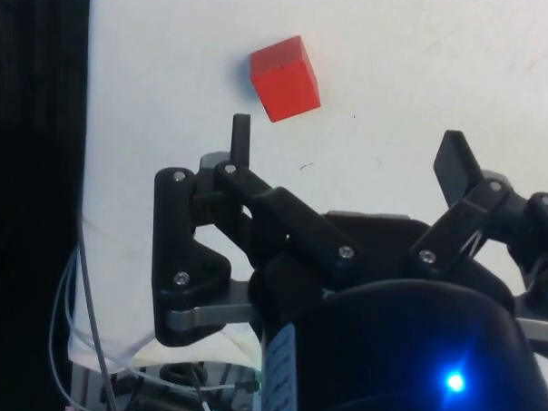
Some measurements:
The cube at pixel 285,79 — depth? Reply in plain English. It's about 47.6 centimetres away.
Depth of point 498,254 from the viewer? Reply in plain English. Approximately 67.2 centimetres.
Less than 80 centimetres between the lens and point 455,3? Yep
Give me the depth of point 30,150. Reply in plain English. Its depth is about 130.9 centimetres.
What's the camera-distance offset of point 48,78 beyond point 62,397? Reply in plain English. Roughly 32.5 centimetres farther from the camera.
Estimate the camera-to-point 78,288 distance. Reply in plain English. About 71.0 centimetres from the camera.
